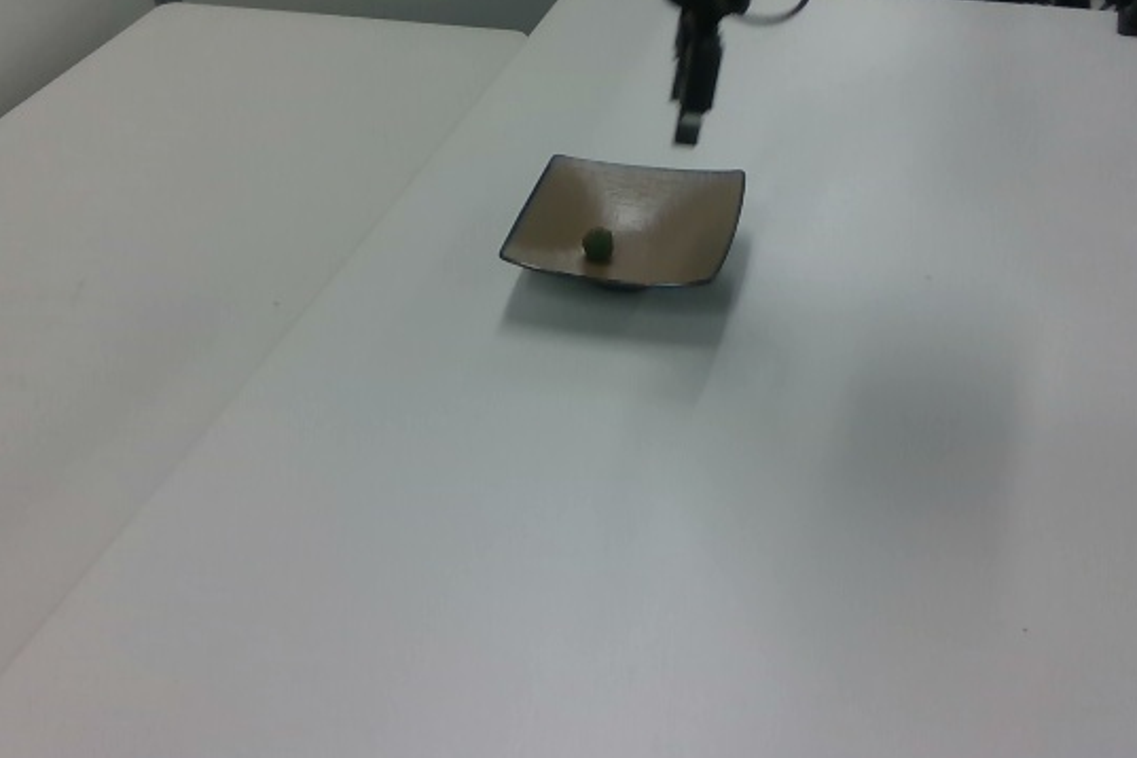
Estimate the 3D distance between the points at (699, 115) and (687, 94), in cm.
3.5
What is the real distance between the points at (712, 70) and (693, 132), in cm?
6.6
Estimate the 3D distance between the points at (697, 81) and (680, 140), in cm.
6.6
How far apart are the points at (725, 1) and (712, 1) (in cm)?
1.1
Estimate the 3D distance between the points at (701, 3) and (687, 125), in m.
0.105
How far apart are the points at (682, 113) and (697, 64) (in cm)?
5.9
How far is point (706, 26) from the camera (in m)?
1.076
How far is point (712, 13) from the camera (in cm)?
107.0
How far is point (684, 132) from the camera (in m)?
1.114
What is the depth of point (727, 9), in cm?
107.0
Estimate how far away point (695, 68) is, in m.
1.064
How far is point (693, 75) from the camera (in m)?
1.067
